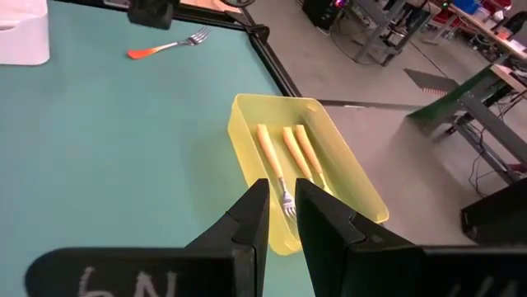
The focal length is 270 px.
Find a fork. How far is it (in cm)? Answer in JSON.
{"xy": [288, 201], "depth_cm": 42.1}
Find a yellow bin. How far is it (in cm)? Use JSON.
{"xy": [275, 111], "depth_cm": 49.3}
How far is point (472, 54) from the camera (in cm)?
503.4
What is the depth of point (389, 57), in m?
3.42
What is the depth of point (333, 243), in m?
0.07
